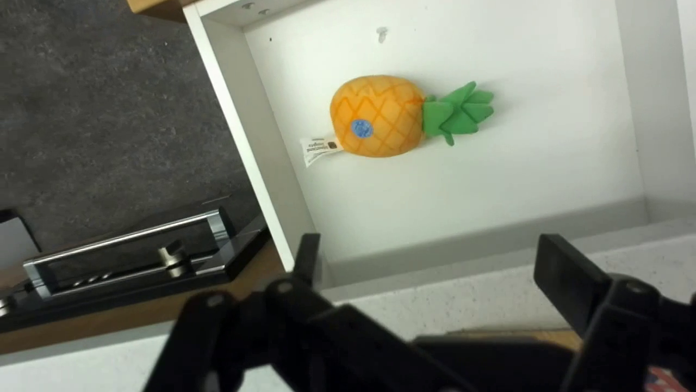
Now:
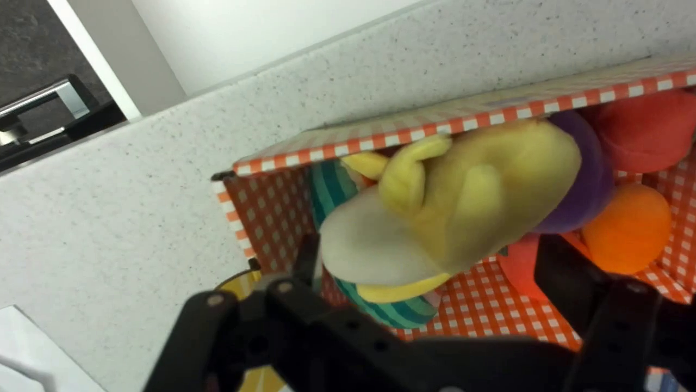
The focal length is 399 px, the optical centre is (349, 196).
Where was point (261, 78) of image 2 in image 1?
[419, 291]
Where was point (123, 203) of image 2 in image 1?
hidden
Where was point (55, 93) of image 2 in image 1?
[205, 219]
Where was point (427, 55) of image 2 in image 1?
hidden
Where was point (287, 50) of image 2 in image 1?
[412, 229]
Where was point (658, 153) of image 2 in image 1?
out of view
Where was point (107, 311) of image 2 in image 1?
out of view
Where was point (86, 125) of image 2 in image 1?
[237, 261]
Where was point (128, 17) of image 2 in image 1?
[298, 198]
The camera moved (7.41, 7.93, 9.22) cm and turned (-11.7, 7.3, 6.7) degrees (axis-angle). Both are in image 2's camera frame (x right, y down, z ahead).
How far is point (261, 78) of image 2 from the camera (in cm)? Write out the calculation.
Same point in image 1: (419, 291)
Lens distortion: small
Without the rotation = (419, 291) rotated by (11.7, -7.3, -6.7) degrees = (372, 202)
Parallax in y = 202 − 78 = 124 px
Pixels from centre = 202 − 196 = 6 px
Depth = (focal length × move down − pixels from centre × move ahead) / parallax = (399 × 7.93 − 6 × 9.22) / 124 = (3164.07 − 55.32) / 124 = 3108.75 / 124 = 25.1 cm
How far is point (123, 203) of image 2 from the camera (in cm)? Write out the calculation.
Same point in image 1: hidden, so can't triangulate
Estimated depth ≈ 29.0 cm
